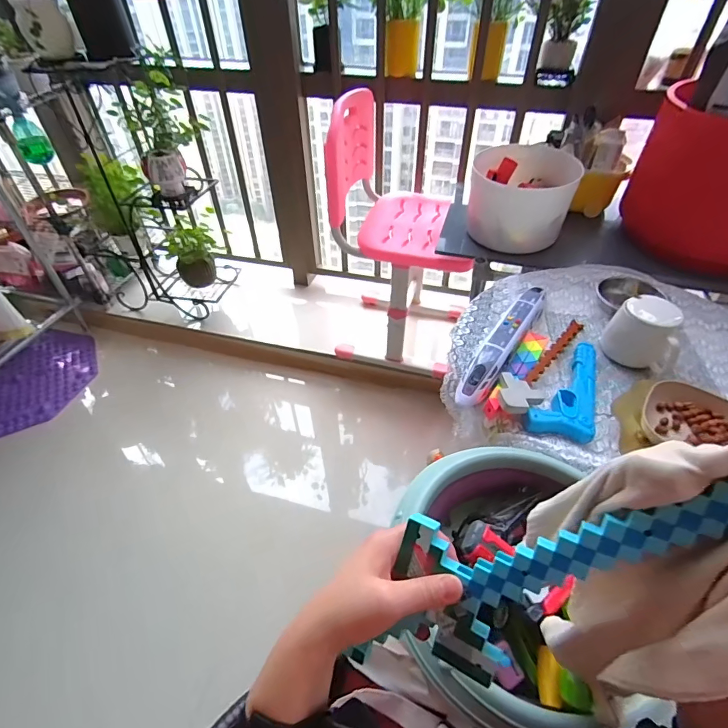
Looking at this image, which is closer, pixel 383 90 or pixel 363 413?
pixel 383 90

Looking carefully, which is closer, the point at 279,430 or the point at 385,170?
the point at 385,170

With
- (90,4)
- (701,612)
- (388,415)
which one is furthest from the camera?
(388,415)

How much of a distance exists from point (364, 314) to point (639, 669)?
1429mm

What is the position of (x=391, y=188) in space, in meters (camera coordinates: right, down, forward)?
(0.088, -0.565, 1.349)

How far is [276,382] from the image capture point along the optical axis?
7.921ft

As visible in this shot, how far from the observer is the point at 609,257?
43.83 inches

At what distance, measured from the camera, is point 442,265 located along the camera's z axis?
103.4 cm

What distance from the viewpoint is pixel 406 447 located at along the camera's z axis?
2552 millimetres

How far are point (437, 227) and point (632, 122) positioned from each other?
0.531 m

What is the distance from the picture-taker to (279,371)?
224.8 centimetres

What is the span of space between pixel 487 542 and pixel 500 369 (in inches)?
11.53

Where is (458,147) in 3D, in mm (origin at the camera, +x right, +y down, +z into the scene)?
(273, -628, 1214)

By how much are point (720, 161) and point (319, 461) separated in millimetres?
2359

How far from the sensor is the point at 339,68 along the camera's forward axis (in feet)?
3.900

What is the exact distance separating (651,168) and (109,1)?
1.380 metres

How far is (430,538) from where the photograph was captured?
1.037ft

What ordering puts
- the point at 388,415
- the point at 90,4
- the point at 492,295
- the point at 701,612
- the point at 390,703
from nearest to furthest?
1. the point at 701,612
2. the point at 390,703
3. the point at 492,295
4. the point at 90,4
5. the point at 388,415

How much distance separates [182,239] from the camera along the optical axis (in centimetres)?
154.5

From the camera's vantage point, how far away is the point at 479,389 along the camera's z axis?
62.3 centimetres

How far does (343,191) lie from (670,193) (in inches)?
30.27

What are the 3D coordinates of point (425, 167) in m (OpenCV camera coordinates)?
(0.189, -0.600, 1.282)

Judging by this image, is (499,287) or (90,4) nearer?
(499,287)
